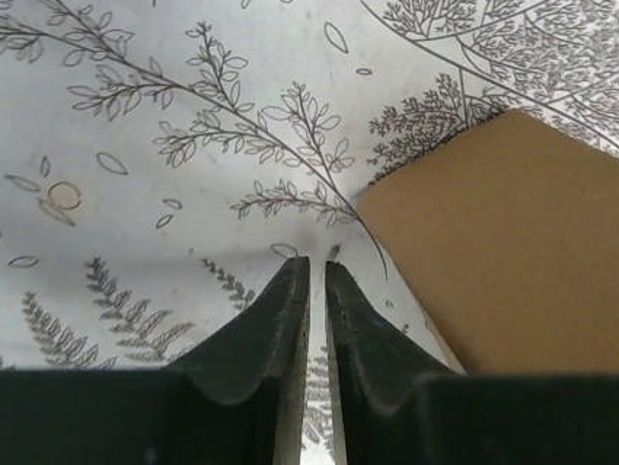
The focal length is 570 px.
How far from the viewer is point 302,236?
0.16 metres

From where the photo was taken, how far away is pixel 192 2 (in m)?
0.13

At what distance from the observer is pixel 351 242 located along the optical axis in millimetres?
165

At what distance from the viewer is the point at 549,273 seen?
10.4 centimetres

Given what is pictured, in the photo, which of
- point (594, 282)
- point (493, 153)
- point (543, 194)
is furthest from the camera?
point (493, 153)

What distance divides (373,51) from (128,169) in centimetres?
6.7

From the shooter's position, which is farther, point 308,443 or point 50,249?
point 308,443

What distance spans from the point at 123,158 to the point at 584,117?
128 mm

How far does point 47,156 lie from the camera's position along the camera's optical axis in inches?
5.34

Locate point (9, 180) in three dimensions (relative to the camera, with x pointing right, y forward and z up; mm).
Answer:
(-71, 136, 13)

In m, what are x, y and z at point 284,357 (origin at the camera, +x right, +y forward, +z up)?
(-0.004, 0.096, -0.021)

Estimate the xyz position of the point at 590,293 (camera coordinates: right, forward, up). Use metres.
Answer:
(0.048, 0.097, -0.010)

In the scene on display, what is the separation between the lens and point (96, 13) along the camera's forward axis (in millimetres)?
123

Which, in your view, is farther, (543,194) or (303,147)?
(303,147)

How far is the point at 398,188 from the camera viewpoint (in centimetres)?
15.0

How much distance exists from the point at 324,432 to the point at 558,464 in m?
0.18

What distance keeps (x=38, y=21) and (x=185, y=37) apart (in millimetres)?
31

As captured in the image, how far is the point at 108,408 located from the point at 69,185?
0.388ft

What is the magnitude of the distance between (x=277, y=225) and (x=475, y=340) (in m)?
0.07

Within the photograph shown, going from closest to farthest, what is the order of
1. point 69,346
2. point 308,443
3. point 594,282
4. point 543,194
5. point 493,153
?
1. point 594,282
2. point 543,194
3. point 493,153
4. point 69,346
5. point 308,443

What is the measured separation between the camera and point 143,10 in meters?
0.12

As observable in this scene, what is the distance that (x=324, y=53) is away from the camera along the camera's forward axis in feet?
0.45

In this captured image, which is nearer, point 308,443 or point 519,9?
point 519,9
